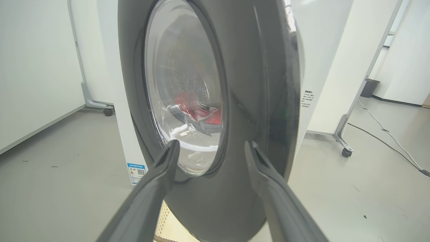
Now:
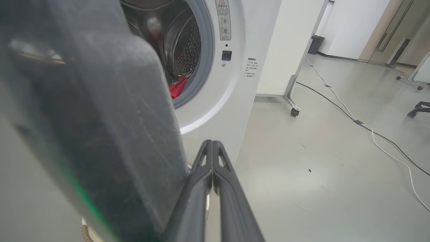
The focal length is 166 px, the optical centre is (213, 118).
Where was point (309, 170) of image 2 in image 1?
[365, 216]
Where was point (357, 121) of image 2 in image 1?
[423, 171]
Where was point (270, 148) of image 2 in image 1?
[319, 186]
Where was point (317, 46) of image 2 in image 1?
[372, 89]
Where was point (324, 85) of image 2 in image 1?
[380, 129]
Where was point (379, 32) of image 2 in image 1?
out of view
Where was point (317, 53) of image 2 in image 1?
[371, 96]
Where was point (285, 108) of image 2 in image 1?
[336, 147]
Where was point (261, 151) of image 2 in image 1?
[309, 187]
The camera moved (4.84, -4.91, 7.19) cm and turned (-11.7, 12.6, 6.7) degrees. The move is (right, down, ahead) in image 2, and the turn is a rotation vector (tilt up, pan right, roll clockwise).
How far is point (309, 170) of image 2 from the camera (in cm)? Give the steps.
Same point in image 1: (365, 216)
Lens distortion: too large to triangulate
Depth by eye ~ 70.8 cm
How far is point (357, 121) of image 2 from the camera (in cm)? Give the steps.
Same point in image 1: (423, 171)
Lens distortion: too large to triangulate
Depth by eye ~ 108.6 cm
